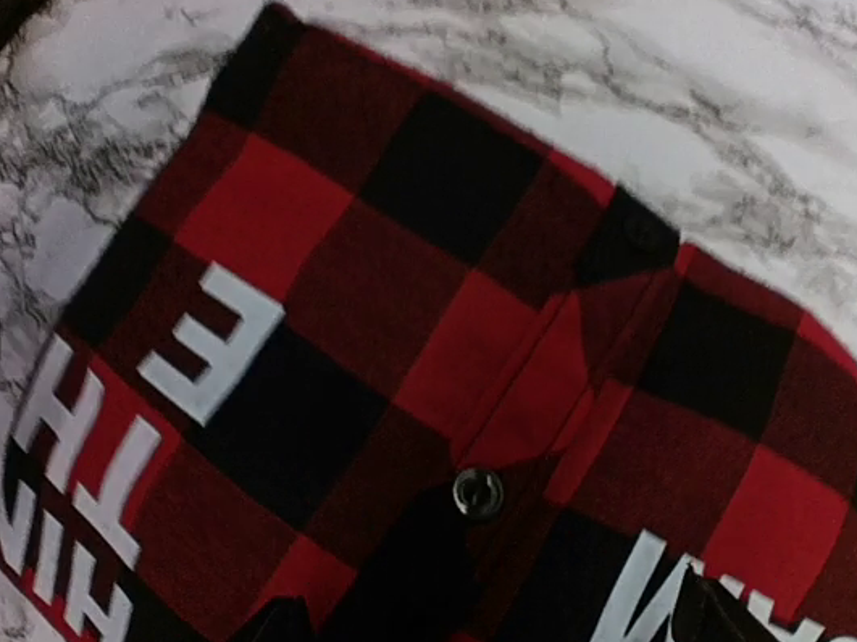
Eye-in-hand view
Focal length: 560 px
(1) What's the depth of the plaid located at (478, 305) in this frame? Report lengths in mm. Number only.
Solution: 139
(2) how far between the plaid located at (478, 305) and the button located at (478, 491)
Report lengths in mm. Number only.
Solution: 46
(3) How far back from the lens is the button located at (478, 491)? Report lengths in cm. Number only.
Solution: 12.9
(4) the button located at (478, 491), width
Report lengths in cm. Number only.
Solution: 1.1
